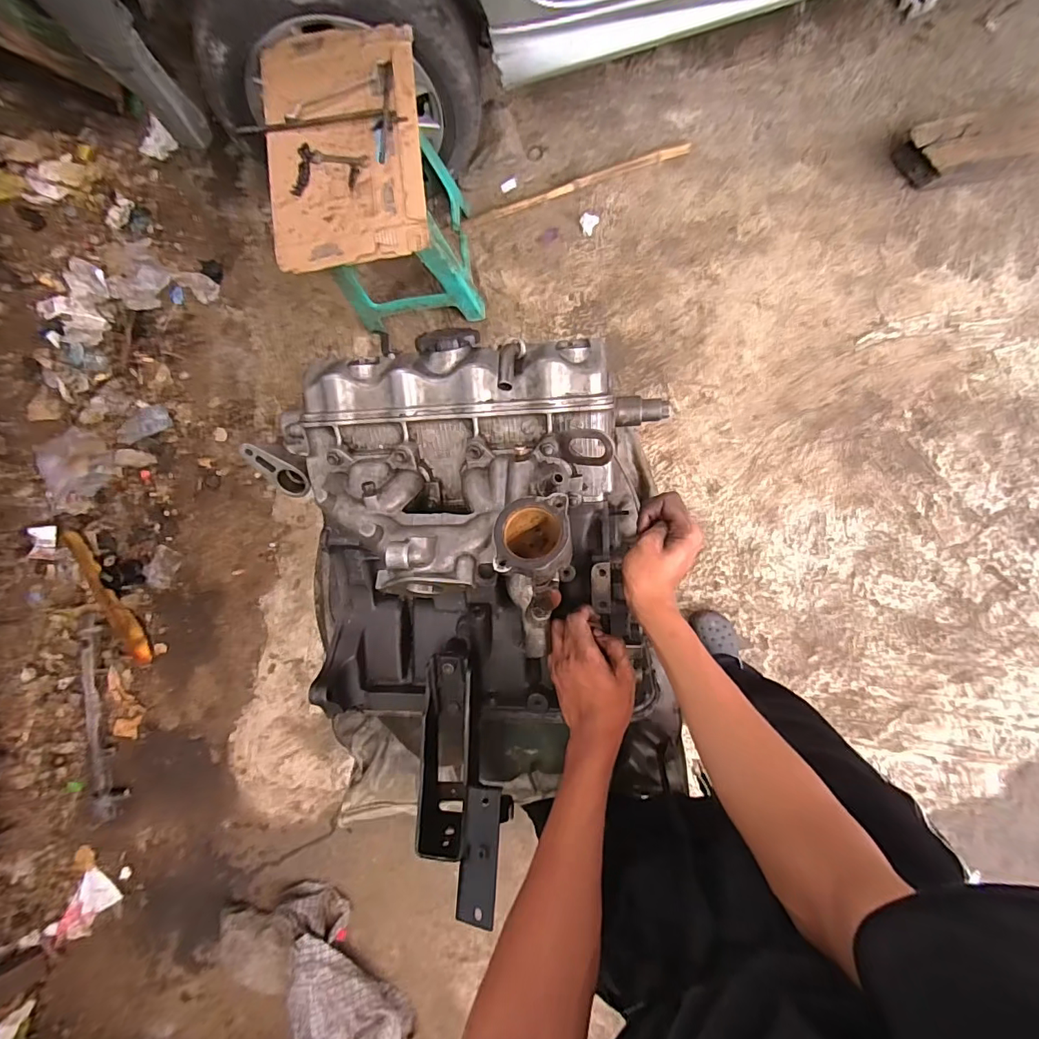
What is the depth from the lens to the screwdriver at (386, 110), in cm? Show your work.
Edge pixels: (387, 61), (382, 164)
Actual size parallel to the image plane ≈ 18.4 cm
Apparent size = √((387 - 382)² + (164 - 61)²) = 103 px
Focal length ≈ 500 px
Distance = focal length × actual size / apparent size = 500 × 18.4 / 103 = 89.3 cm
